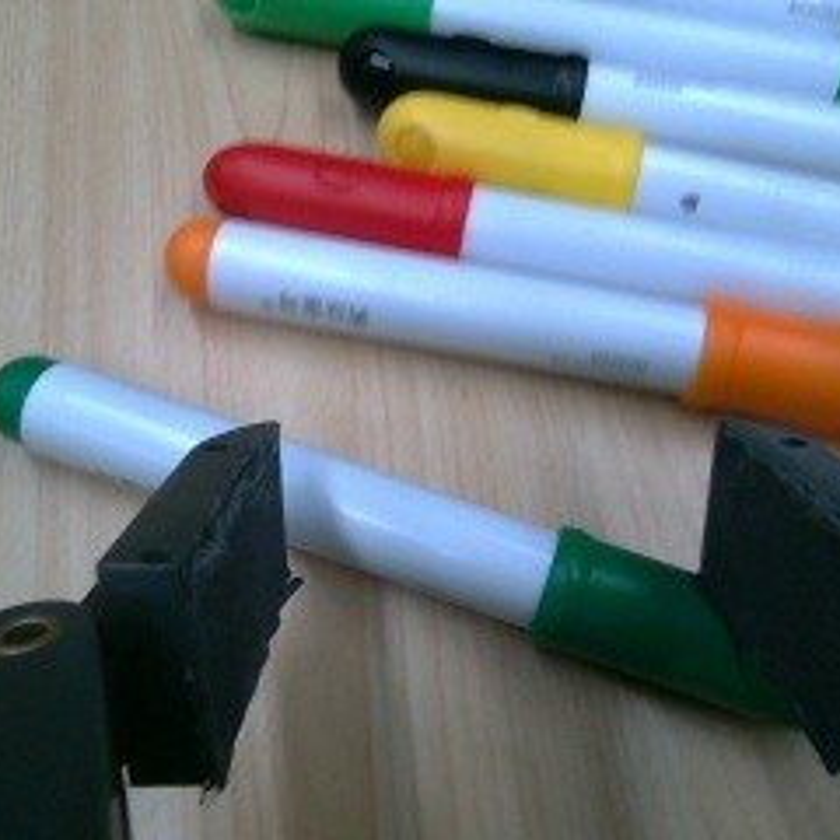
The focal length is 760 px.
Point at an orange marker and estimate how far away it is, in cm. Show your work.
Pixel: (817, 376)
Edges: (569, 374), (586, 288)
Size in pixels = √((586 − 569)² + (374 − 288)²) = 88 px
True size ≈ 1.4 cm
Depth = focal length × true size / size in pixels = 760 × 1.4 / 88 = 12.1 cm
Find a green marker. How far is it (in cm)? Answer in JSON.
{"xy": [610, 607], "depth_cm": 10.5}
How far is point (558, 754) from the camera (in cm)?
10.9
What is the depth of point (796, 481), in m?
0.076
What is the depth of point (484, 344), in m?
0.123
